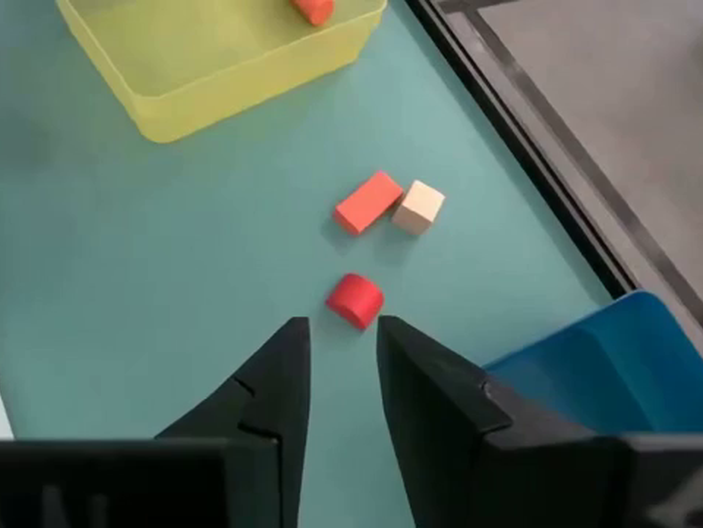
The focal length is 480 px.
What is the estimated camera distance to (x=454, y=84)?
51.6cm

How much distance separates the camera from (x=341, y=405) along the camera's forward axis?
0.35 metres

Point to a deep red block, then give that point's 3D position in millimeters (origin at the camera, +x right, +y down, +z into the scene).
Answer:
[356,299], at (3, 27, 367)

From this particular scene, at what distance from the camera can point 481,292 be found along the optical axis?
16.48 inches

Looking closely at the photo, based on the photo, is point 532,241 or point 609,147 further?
point 609,147

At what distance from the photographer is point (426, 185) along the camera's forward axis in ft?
1.48

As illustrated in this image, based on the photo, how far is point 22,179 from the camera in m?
0.35

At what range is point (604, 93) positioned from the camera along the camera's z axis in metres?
1.98

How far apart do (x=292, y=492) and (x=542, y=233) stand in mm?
435

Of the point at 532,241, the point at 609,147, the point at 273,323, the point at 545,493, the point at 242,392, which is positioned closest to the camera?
the point at 545,493

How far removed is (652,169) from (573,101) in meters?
0.38

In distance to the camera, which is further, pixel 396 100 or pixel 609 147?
pixel 609 147

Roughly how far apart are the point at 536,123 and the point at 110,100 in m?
1.70

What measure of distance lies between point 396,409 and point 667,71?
2.59 m

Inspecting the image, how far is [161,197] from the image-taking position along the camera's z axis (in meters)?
0.38

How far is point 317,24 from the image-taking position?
0.49 meters

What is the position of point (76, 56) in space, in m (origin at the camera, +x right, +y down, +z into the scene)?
(-0.250, -0.189, 0.411)

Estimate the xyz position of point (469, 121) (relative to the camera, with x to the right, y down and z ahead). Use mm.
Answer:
(119, -146, 499)
